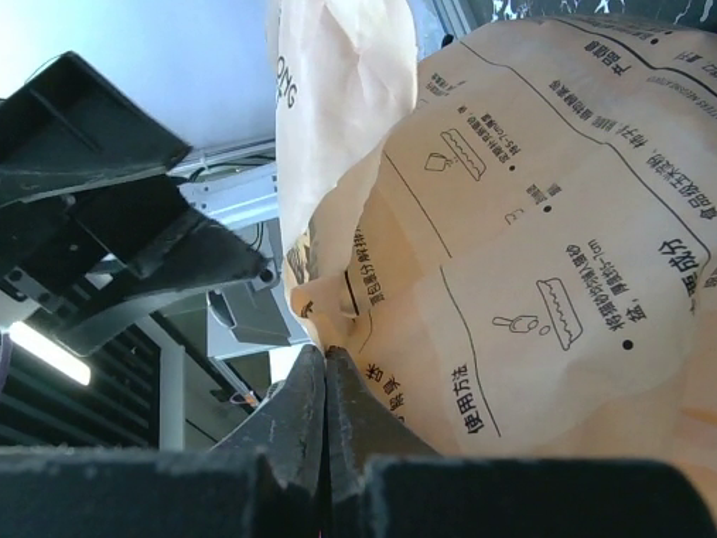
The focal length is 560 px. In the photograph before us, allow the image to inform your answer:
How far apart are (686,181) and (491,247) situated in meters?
0.055

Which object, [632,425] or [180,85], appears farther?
[180,85]

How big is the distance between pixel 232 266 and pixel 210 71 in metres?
0.600

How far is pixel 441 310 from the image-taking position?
162 millimetres

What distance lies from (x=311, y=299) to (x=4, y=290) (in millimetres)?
214

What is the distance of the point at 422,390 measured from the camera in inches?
5.84

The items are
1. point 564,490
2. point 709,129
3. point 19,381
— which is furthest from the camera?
point 19,381

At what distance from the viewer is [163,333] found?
14.319 ft

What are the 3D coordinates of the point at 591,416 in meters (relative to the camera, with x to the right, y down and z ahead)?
(0.059, 0.037, 0.141)

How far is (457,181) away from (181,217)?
175 millimetres

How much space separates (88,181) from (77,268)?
103mm

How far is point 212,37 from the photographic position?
2.425ft

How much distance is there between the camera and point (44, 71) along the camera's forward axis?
222mm

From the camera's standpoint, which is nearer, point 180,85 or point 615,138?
point 615,138

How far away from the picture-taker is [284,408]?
0.095m

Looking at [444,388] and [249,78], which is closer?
[444,388]

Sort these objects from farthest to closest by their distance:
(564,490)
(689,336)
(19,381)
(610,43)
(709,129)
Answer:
(19,381)
(610,43)
(709,129)
(689,336)
(564,490)

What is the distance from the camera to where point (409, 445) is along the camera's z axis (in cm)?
8.1

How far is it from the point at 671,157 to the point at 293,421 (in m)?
0.136

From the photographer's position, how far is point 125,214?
0.285 meters

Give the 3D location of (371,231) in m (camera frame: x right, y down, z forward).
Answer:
(0.004, -0.012, 0.182)

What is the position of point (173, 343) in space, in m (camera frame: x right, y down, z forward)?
(-1.518, 0.608, 4.457)

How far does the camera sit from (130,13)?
0.691 m
